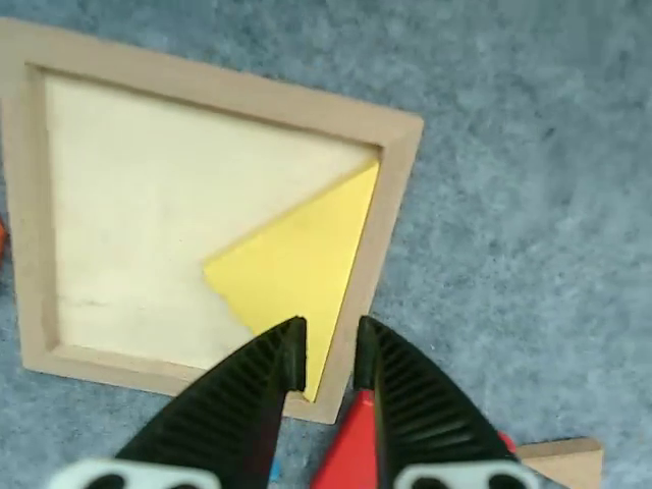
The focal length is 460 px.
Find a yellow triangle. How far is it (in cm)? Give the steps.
Position in the image: (288, 270)
Edge pixels: (230, 249), (347, 282)
Apparent span = √((347 - 230)² + (282 - 249)²) = 122 px
Actual span ≈ 4.0 cm
Depth = focal length × actual span / apparent span = 460 × 4.0 / 122 = 15.1 cm
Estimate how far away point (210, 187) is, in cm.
14.9
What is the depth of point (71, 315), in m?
0.171
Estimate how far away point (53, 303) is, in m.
0.168
